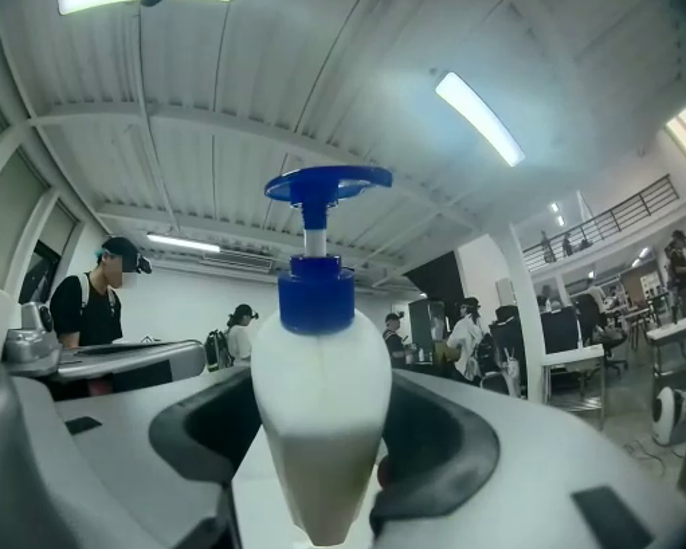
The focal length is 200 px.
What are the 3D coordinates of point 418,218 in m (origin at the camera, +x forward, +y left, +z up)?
(2.789, -1.093, 0.807)

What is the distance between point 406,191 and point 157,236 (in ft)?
10.846

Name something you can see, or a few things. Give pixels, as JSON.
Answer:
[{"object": "bottle", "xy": [321, 427]}]

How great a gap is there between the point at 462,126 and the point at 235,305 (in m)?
4.325

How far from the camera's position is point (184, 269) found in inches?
119.78

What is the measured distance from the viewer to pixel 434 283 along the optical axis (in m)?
4.168

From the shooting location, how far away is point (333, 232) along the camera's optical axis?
3.081 m

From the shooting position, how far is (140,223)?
7.030 feet

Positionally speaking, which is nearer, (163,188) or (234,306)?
(163,188)

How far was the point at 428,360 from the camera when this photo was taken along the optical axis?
9.845 feet

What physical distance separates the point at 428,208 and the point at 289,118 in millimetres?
2038

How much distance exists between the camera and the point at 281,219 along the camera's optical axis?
265.3cm

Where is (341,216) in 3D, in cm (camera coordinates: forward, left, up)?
(269.7, 1.3, 79.0)

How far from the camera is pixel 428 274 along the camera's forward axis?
409.6 centimetres

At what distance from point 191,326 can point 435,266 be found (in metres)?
4.837

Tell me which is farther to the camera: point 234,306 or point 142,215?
point 234,306

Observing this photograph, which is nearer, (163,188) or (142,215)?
(163,188)

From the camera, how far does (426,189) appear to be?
218.4 cm
